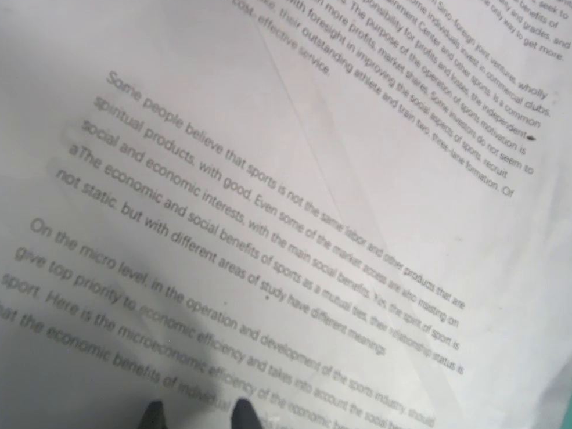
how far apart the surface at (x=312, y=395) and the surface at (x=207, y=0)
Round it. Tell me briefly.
Roughly 0.11 meters.
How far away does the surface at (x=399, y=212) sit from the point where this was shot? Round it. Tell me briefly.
Depth: 0.14 meters.
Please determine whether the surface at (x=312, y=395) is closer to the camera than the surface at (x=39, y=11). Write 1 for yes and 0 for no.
0
